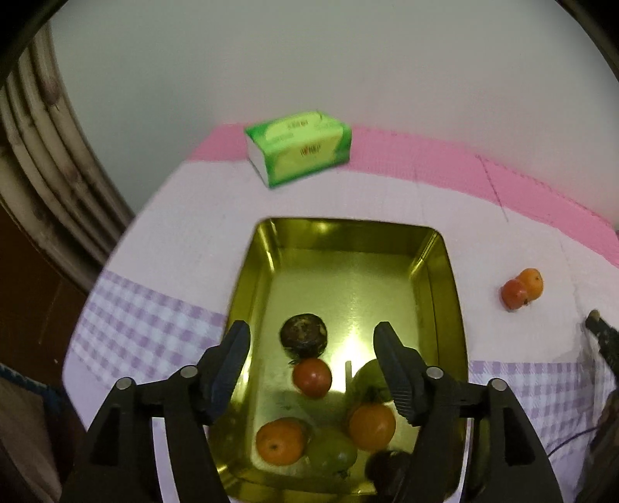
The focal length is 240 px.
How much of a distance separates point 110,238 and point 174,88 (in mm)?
751

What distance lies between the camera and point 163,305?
22.2cm

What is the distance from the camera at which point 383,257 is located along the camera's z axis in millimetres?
239

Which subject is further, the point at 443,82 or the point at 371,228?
the point at 443,82

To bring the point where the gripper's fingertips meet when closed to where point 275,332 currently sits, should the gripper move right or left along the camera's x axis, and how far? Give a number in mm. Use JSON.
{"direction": "left", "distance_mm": 31}

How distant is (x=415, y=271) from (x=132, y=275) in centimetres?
33.9

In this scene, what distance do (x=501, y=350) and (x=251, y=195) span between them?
355 millimetres

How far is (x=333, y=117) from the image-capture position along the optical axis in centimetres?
39.7

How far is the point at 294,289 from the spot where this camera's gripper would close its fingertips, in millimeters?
96

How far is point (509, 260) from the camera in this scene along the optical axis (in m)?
0.230

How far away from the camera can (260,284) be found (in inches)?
8.79

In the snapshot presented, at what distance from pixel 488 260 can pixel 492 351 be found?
0.114 metres

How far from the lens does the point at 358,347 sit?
0.192 meters

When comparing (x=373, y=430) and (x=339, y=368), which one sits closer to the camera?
(x=373, y=430)

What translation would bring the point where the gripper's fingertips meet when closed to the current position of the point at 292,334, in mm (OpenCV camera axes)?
(-14, 22, 49)

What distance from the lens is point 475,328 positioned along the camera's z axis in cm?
19.0

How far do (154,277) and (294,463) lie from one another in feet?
0.803

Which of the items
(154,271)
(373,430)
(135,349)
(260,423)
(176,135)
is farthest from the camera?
(176,135)

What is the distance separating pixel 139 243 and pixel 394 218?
0.347 metres

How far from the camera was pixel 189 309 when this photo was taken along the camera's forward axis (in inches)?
8.57

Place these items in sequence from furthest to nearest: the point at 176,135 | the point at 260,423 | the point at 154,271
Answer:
the point at 176,135, the point at 154,271, the point at 260,423

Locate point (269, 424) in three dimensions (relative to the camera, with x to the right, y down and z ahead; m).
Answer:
(-0.030, 0.118, 0.142)

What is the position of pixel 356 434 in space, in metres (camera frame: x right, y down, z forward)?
(0.033, 0.122, 0.134)

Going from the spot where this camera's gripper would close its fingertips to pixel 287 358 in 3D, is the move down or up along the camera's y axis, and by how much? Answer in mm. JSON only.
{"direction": "down", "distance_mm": 47}

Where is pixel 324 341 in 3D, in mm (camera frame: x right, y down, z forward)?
(11, 63, 180)

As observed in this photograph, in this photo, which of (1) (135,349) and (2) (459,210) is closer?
(1) (135,349)

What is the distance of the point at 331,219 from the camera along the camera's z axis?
212mm
